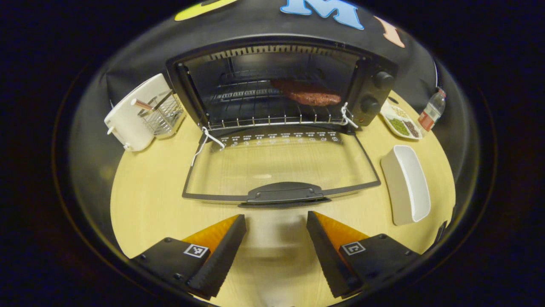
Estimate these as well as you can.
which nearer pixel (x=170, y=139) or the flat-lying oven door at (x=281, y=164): flat-lying oven door at (x=281, y=164)
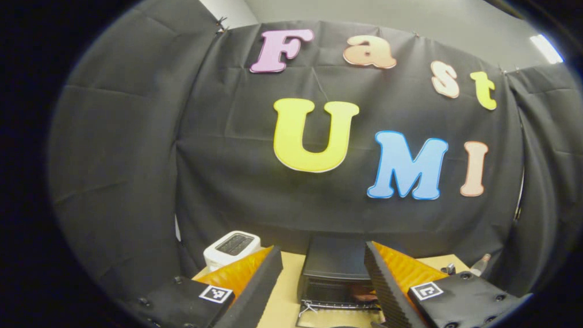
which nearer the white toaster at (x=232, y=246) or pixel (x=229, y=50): white toaster at (x=232, y=246)
